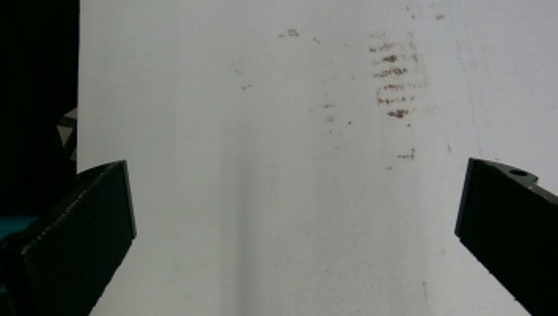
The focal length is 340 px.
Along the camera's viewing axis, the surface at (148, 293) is 22 cm out.
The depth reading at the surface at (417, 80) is 28 cm.
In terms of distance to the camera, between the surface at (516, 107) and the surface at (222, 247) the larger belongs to the surface at (516, 107).
